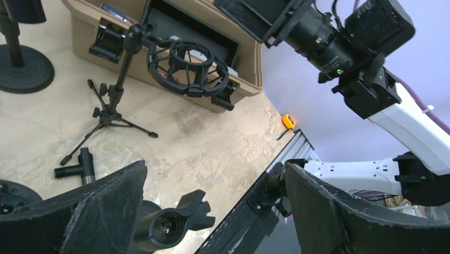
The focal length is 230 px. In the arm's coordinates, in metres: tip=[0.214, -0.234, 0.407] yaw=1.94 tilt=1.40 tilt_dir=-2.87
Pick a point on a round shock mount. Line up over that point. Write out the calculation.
Round shock mount: pixel (202, 87)
Where the gripper would land: (118, 229)
Gap right in the image: about 0.011 m
Gap up in the image: about 0.115 m
Image right, in the arm's axes = (cos(yaw), sin(yaw)) = (cos(1.94), sin(1.94)) = (-0.361, 0.933)
Image up, in the arm's axes = (-sin(yaw), cos(yaw)) = (-0.933, -0.361)
Move = gap right * image right + gap up * image up = 0.011 * (-0.361, 0.933) + 0.115 * (-0.933, -0.361) = (-0.111, -0.031) m
Goal = tip + move = (0.214, -0.234) + (-0.111, -0.031) = (0.103, -0.265) m
Distance to move = sqrt((-0.111)^2 + (-0.031)^2) = 0.115 m
Lined up to begin with (within 0.02 m)? 0.115 >= 0.02, so no
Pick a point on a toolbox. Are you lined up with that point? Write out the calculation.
Toolbox: pixel (100, 26)
Where the gripper would land: (118, 229)
Gap right in the image: about -0.132 m
Gap up in the image: about 0.326 m
Image right, in the arm's axes = (cos(yaw), sin(yaw)) = (cos(1.94), sin(1.94)) = (-0.361, 0.933)
Image up, in the arm's axes = (-sin(yaw), cos(yaw)) = (-0.933, -0.361)
Move = gap right * image right + gap up * image up = -0.132 * (-0.361, 0.933) + 0.326 * (-0.933, -0.361) = (-0.257, -0.241) m
Goal = tip + move = (0.214, -0.234) + (-0.257, -0.241) = (-0.043, -0.475) m
Distance to move = sqrt((-0.257)^2 + (-0.241)^2) = 0.352 m
Lined up (within 0.02 m)? 0.352 >= 0.02, so no
